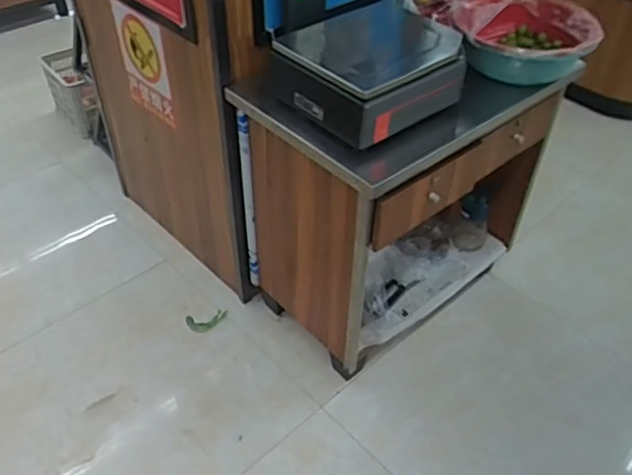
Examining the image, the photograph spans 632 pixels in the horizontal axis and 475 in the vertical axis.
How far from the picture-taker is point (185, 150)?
1.720 m

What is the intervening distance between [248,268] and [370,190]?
72.6 centimetres

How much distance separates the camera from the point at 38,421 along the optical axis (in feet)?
5.303

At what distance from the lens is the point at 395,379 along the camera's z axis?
164.8 centimetres

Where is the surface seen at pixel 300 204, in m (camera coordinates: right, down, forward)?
(-0.037, -0.080, 1.431)

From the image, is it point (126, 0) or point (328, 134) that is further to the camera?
point (126, 0)

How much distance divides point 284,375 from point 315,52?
2.967 ft

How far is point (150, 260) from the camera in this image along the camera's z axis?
193.1 cm

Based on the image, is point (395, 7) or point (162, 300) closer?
point (395, 7)

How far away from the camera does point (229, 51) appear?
52.72 inches

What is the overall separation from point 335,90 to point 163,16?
56.3 cm

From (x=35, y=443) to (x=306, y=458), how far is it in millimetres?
718

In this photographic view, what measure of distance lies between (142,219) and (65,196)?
0.295 m

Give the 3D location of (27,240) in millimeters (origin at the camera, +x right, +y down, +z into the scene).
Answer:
(-977, 9, 2021)

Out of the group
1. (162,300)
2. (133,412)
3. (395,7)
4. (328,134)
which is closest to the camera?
(328,134)

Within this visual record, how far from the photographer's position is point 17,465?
1.547 m

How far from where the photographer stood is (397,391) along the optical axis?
64.77 inches

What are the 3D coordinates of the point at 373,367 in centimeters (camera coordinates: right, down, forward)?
(16.1, 36.3, 166.7)

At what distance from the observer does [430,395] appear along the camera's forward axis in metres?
1.652

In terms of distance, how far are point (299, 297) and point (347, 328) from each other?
0.189m

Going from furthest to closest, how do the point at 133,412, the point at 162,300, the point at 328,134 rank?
the point at 162,300
the point at 133,412
the point at 328,134

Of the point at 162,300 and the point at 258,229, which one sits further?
the point at 162,300

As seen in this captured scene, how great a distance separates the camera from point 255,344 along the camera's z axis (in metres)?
1.810
